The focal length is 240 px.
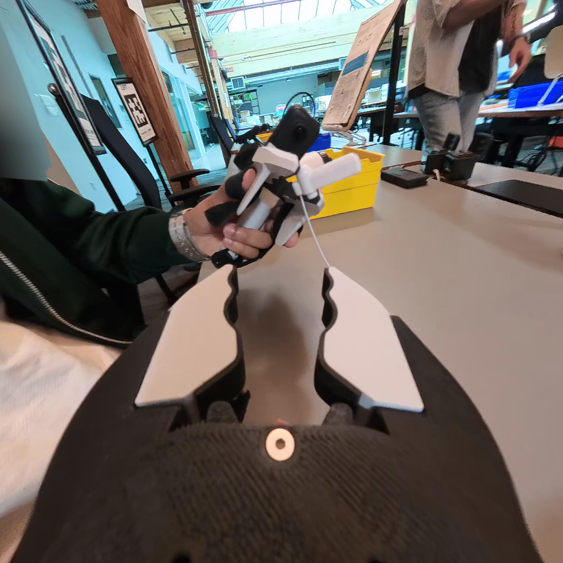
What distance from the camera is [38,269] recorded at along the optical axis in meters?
0.251

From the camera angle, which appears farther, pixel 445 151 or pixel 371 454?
pixel 445 151

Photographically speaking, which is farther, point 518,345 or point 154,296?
point 154,296

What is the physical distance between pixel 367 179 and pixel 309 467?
0.520 m

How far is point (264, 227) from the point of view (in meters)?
0.269

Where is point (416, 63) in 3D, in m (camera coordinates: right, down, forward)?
(0.782, -1.261, 1.368)

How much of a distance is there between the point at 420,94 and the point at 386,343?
76.86 inches

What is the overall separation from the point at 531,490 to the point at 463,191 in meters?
0.560

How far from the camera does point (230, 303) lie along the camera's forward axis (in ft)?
0.324

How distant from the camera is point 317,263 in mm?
370

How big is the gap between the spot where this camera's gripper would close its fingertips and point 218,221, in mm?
105

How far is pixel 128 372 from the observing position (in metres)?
0.069

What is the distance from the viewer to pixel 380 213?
493 mm

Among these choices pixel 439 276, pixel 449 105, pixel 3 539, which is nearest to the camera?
pixel 3 539

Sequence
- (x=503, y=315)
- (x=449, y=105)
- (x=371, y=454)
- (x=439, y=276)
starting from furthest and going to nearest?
1. (x=449, y=105)
2. (x=439, y=276)
3. (x=503, y=315)
4. (x=371, y=454)

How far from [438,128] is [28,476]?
2.058 m

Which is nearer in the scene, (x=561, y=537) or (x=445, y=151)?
(x=561, y=537)

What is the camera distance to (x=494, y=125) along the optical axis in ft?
5.427

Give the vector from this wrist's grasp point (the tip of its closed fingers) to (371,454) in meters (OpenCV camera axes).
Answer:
(0.019, 0.043, -0.096)

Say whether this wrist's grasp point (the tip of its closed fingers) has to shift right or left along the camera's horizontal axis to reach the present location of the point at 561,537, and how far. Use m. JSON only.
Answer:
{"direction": "right", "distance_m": 0.144}

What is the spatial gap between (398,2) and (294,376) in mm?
1398

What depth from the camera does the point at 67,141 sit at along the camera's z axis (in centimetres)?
316.9

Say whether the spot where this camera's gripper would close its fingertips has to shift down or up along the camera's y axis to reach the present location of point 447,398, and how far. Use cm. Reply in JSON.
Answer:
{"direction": "down", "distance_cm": 3.9}

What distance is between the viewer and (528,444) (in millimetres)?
153

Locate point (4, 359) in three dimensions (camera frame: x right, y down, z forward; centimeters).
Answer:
(-22.9, 6.5, 19.5)

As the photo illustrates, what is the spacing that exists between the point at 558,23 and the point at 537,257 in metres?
1.988

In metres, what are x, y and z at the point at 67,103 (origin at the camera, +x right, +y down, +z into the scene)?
(-0.516, -0.427, 0.569)
